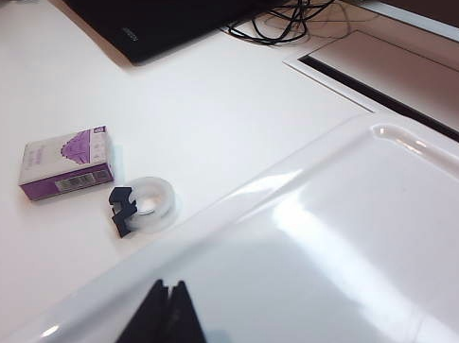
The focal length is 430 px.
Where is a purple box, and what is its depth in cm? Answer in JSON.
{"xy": [65, 164], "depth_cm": 36.4}
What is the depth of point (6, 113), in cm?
49.4
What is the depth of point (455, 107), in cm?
37.5
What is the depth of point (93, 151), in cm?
37.1
